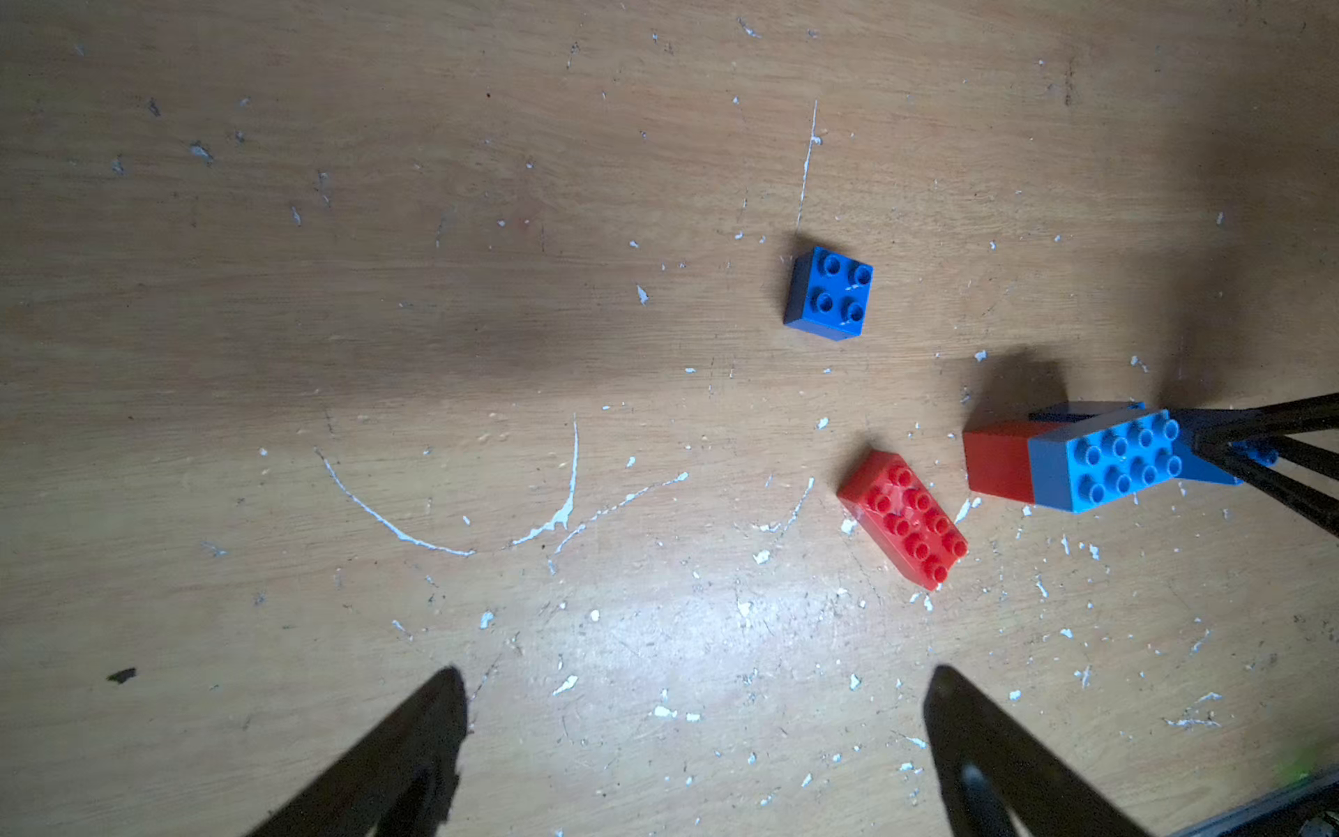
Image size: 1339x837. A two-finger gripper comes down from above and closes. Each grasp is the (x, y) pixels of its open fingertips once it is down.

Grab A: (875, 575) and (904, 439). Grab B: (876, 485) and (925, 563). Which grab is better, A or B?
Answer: A

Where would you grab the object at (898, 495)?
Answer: [[863, 557], [929, 478]]

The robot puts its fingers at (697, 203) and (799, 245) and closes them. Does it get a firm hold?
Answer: No

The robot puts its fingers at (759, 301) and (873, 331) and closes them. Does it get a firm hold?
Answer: Yes

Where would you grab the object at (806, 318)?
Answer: [[773, 284], [868, 312]]

